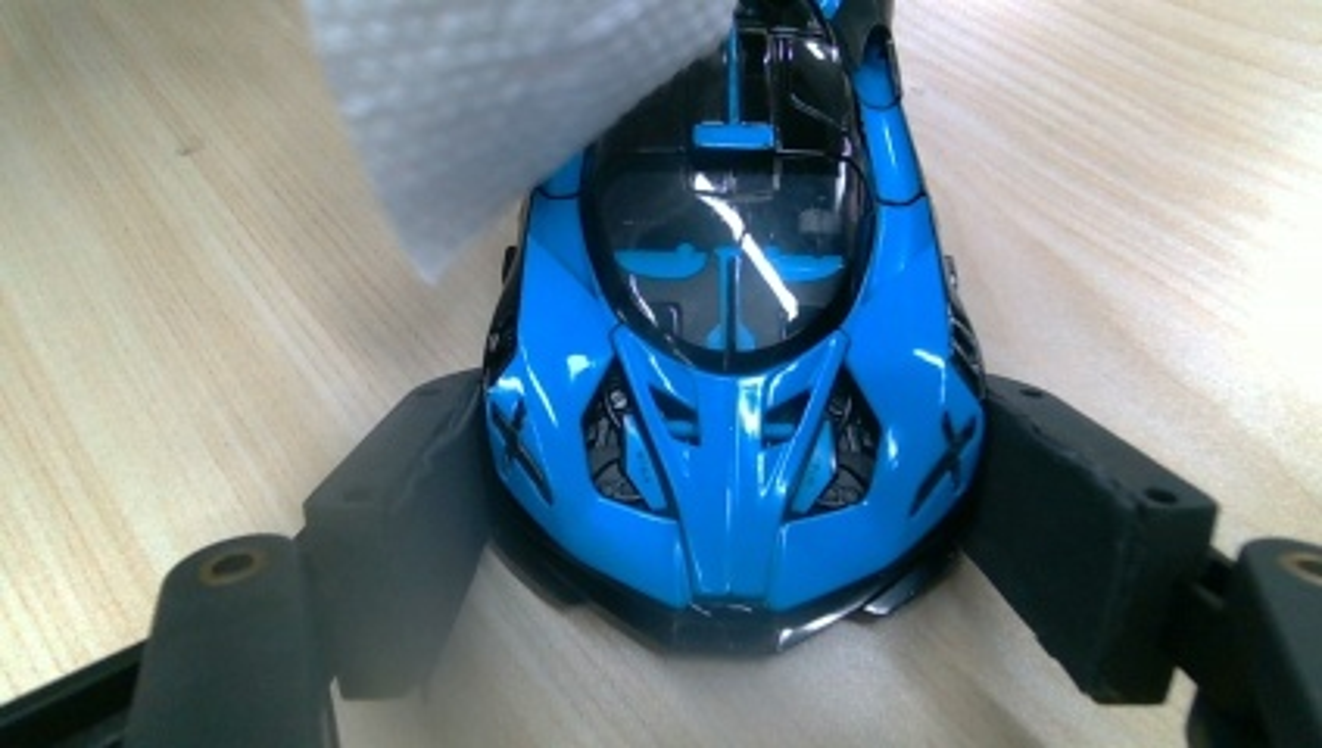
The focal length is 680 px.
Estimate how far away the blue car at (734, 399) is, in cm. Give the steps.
Physical size ≈ 7.2 cm
Edge pixels: (695, 63), (763, 645)
Apparent size = √((763 − 695)² + (645 − 63)²) = 586 px
Depth = focal length × physical size ÷ apparent size = 680 × 7.2 ÷ 586 = 8.4 cm
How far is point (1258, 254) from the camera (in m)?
0.128
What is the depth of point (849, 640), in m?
0.094
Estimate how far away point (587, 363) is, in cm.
8.0
